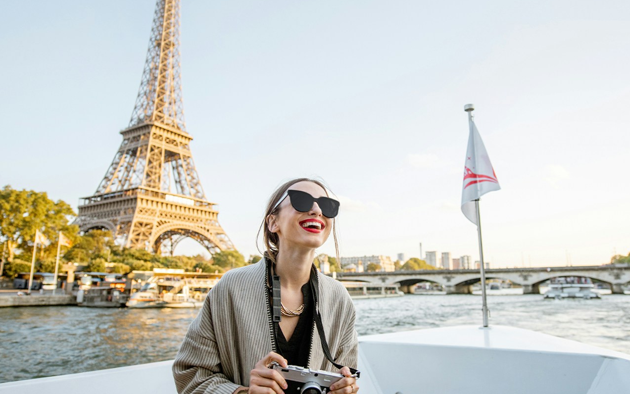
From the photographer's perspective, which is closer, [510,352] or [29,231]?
[510,352]

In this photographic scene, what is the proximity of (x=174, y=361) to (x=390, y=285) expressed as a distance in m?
51.2

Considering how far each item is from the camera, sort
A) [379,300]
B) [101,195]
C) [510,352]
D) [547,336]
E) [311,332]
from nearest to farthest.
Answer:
1. [311,332]
2. [510,352]
3. [547,336]
4. [101,195]
5. [379,300]

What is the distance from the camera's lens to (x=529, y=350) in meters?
2.46

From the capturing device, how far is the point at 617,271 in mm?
41005

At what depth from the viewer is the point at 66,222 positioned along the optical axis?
34.5 metres

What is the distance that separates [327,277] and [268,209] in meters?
0.28

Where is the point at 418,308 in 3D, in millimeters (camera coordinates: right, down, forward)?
(8162, 8732, 33178)

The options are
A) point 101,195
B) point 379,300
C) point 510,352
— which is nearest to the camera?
point 510,352

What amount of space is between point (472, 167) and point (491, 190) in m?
0.26

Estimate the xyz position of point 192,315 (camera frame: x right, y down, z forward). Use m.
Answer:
(-7.67, 7.47, 27.43)

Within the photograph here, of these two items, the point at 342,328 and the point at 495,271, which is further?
the point at 495,271

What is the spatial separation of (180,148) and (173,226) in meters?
8.63

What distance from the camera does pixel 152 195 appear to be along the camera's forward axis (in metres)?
35.5

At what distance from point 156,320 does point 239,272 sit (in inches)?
979

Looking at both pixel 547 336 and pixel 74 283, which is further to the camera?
pixel 74 283

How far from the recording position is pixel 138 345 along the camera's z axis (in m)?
16.8

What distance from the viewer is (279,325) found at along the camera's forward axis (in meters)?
1.15

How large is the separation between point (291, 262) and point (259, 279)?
10 centimetres

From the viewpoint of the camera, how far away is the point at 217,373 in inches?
43.3

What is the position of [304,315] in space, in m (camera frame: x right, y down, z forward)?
(-0.03, 0.33, 1.18)

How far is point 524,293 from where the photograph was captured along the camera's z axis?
164 ft

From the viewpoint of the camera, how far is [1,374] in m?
13.1
